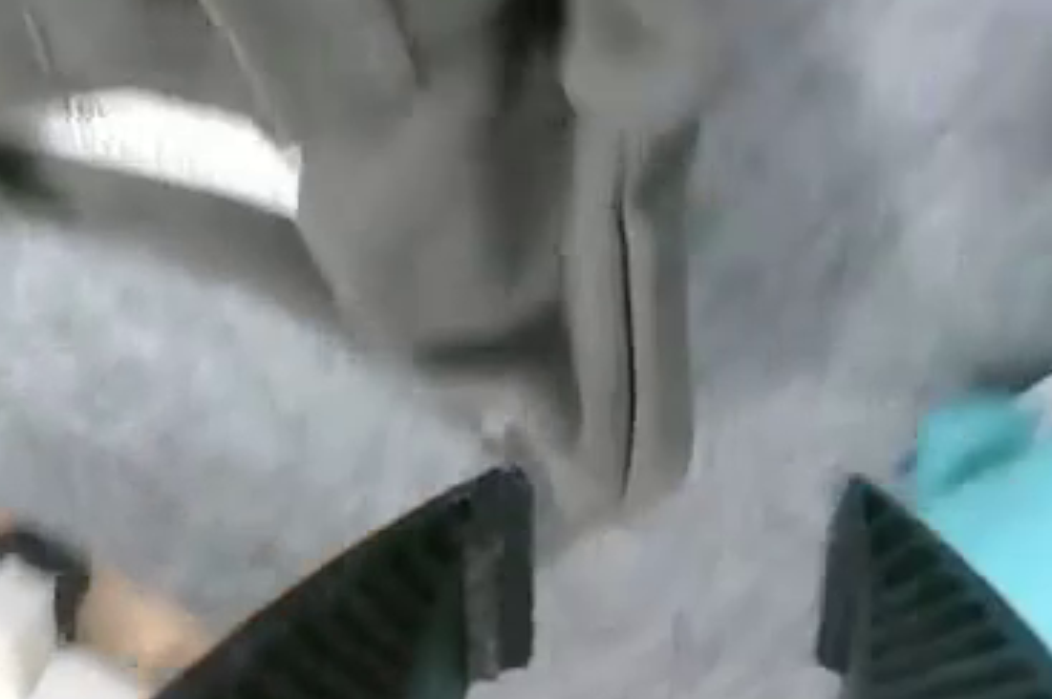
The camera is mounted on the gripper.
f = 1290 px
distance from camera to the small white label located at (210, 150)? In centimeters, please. Close to 20 cm.
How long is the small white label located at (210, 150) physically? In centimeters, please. 4 cm.
